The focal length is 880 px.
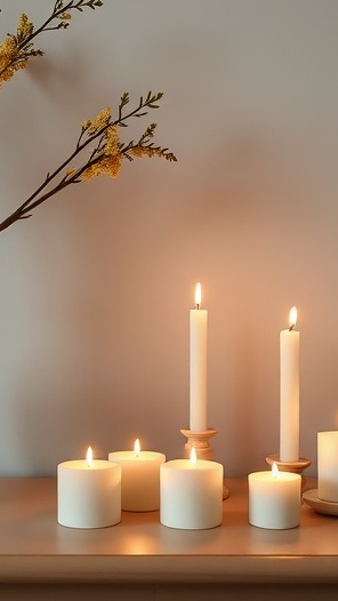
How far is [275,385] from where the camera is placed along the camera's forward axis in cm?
120

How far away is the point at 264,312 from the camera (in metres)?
1.20

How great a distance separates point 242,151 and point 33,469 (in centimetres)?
52

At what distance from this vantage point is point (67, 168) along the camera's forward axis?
120cm

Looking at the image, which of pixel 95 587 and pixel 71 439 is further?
pixel 71 439

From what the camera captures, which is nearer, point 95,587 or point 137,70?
point 95,587

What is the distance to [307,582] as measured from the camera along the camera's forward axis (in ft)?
2.61

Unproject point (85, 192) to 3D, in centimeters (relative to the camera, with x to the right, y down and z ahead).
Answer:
(-11, -15, 120)

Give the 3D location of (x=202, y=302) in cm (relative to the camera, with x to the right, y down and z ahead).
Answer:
(5, 0, 120)

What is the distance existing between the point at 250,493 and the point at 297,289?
37 centimetres

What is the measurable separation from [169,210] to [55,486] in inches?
15.6

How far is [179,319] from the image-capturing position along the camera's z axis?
47.5 inches

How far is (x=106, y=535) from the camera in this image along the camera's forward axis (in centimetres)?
88

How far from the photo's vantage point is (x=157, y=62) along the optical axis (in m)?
1.20

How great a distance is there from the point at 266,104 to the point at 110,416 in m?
0.48

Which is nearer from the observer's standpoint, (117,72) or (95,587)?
(95,587)

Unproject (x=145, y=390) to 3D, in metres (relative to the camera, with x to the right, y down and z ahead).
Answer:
(-0.03, 0.12, 1.21)

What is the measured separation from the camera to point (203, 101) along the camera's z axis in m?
1.20

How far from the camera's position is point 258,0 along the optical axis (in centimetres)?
120

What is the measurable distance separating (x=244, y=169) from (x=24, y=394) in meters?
0.43

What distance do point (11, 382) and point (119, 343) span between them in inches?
6.2
